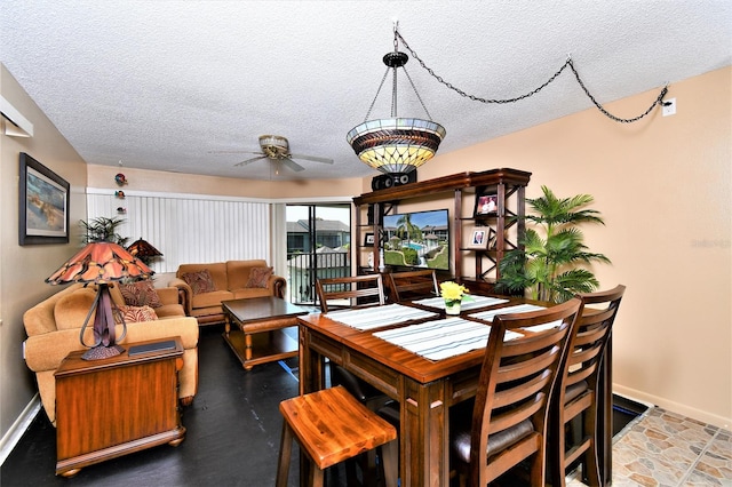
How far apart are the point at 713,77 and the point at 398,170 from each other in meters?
2.50

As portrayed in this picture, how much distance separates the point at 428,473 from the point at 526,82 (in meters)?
2.59

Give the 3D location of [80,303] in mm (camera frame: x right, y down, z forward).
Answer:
(-2009, 423, 2244)

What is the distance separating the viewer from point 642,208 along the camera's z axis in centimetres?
265

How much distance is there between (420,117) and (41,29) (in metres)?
2.59

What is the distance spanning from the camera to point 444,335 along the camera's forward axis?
1498 millimetres

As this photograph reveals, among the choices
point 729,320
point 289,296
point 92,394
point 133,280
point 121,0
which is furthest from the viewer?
point 289,296

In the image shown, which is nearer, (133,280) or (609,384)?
(609,384)

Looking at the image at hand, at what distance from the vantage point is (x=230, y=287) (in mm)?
5449

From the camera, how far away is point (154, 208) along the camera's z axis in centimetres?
524

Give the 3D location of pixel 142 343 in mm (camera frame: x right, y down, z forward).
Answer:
(-1539, 689, 2193)

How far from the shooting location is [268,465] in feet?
6.10

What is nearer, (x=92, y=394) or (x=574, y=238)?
(x=92, y=394)

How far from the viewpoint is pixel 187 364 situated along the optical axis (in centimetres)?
244

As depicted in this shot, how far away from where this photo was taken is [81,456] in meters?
1.83

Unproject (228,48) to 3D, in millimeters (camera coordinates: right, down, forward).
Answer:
(-824, -1166, 1906)

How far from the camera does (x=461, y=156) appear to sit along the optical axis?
4.15 metres

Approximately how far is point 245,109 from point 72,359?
2.19 m

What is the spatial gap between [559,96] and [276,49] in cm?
228

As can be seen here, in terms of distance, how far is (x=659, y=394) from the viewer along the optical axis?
8.37 ft

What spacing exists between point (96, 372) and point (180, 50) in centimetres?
198

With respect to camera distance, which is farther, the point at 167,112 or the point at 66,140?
the point at 66,140

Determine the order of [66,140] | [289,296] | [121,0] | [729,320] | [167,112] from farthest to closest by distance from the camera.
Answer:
[289,296], [66,140], [167,112], [729,320], [121,0]
